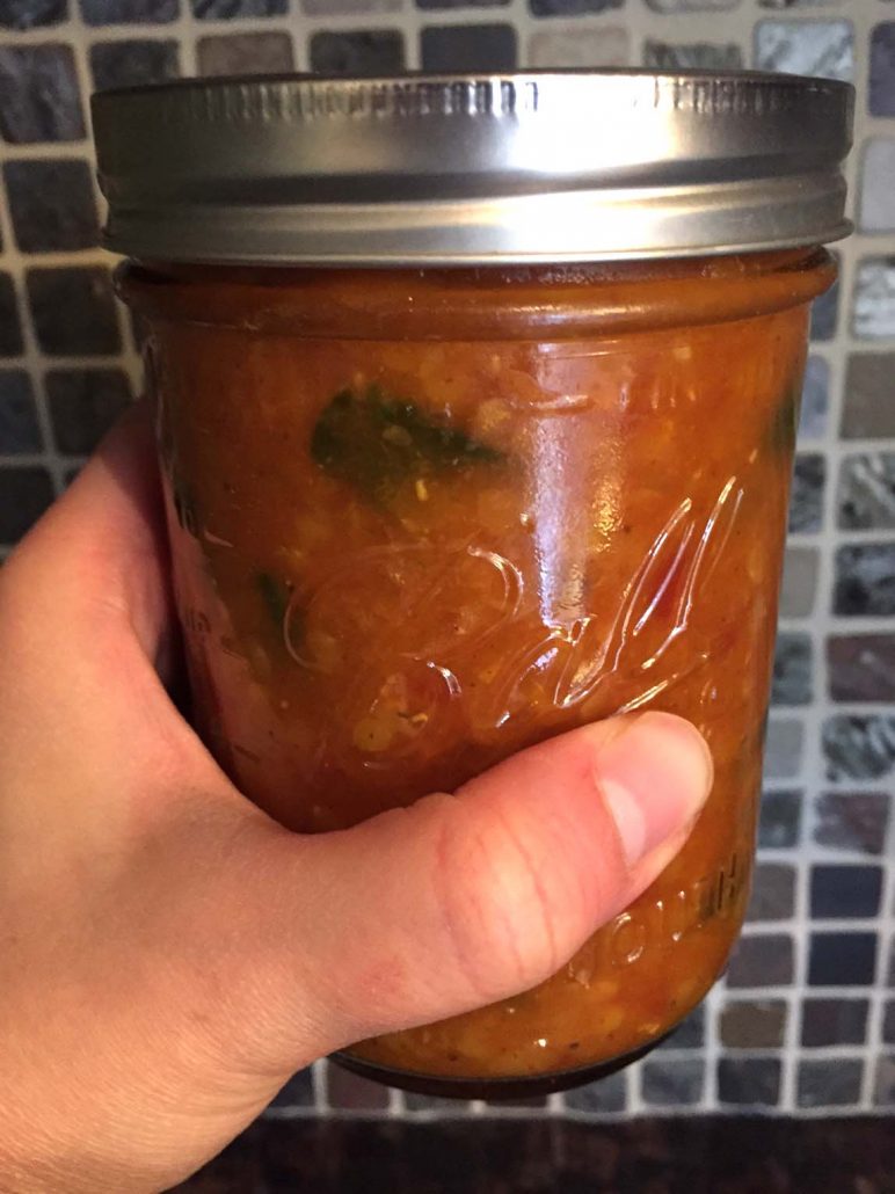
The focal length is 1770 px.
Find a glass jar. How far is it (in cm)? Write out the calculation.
Location: (481, 468)
Endpoints: (431, 81), (567, 1084)
Apparent size = sqrt((567 - 431)^2 + (1084 - 81)^2) = 1012 px
Actual size ≈ 13.2 cm
Distance from the camera = focal length * actual size / apparent size = 1770 * 13.2 / 1012 = 23.1 cm
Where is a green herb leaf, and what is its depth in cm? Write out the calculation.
Location: (390, 443)
Endpoints: (313, 434), (501, 458)
Apparent size = sqrt((501 - 313)^2 + (458 - 434)^2) = 190 px
Actual size ≈ 2.4 cm
Distance from the camera = focal length * actual size / apparent size = 1770 * 2.4 / 190 = 22.4 cm
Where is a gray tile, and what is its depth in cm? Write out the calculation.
Location: (580, 46)
Endpoints: (529, 49), (631, 45)
Apparent size = sqrt((631 - 529)^2 + (49 - 45)^2) = 102 px
Actual size ≈ 1.7 cm
Distance from the camera = focal length * actual size / apparent size = 1770 * 1.7 / 102 = 29.5 cm
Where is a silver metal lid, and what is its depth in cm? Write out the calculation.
Location: (470, 166)
Endpoints: (99, 172), (845, 154)
Apparent size = sqrt((845 - 99)^2 + (172 - 154)^2) = 746 px
Actual size ≈ 9.1 cm
Distance from the camera = focal length * actual size / apparent size = 1770 * 9.1 / 746 = 21.6 cm
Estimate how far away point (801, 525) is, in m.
0.332
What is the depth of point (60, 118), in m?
0.309
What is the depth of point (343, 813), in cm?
24.8
